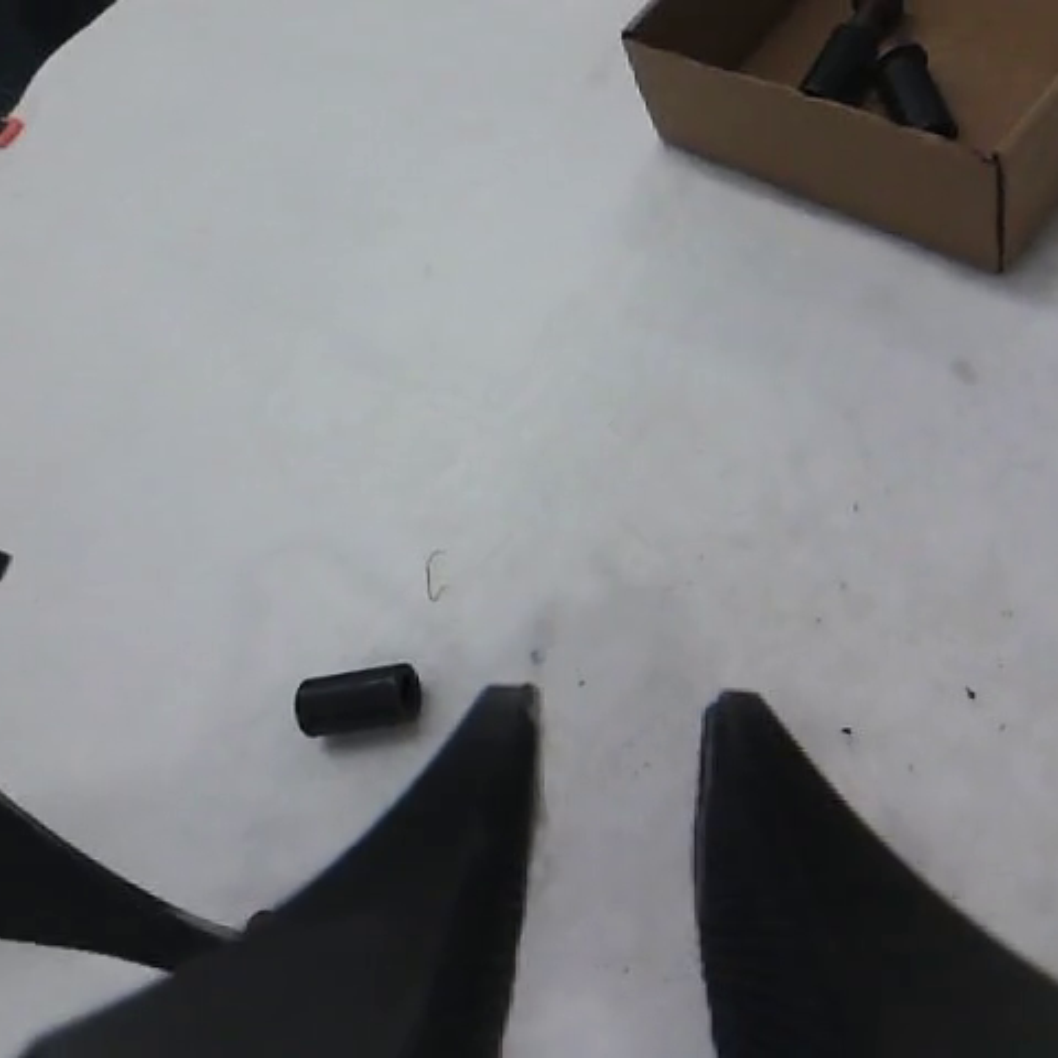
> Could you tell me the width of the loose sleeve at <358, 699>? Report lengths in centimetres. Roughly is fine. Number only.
2
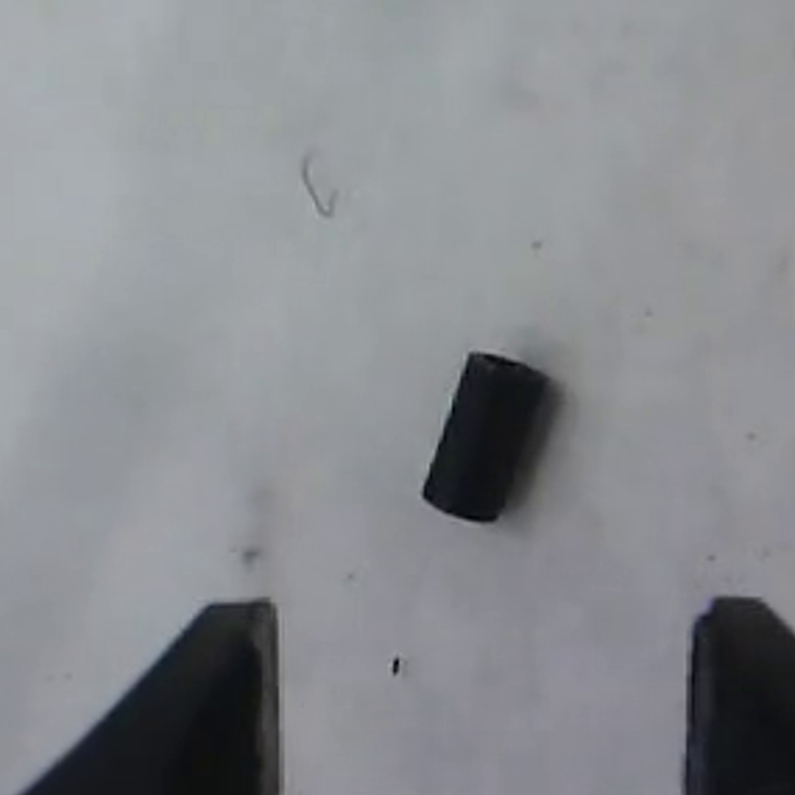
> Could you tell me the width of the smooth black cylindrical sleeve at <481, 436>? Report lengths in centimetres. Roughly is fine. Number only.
2
